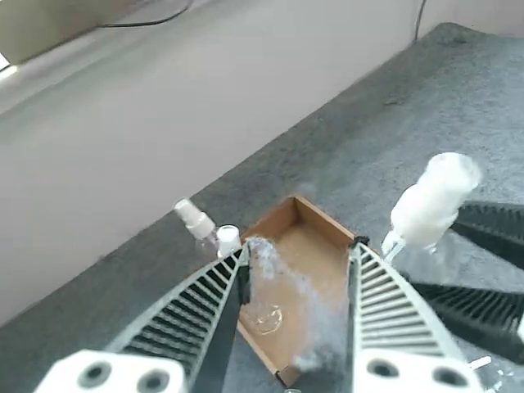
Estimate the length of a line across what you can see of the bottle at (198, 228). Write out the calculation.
Real span ≈ 2.3 cm
Edge pixels: (191, 233), (213, 221)
Span in pixels = √((213 - 191)² + (233 - 221)²) = 25 px
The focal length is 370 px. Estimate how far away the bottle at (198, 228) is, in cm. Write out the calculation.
Depth = focal length · real span / span in pixels = 370 · 2.3 / 25 = 34.0 cm
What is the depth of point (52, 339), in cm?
46.6
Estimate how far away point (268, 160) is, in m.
0.579
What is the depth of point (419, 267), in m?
0.177
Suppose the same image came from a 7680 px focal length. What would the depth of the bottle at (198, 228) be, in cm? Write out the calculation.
Depth = focal length · real span / span in pixels = 7680 · 2.3 / 25 = 706.6 cm
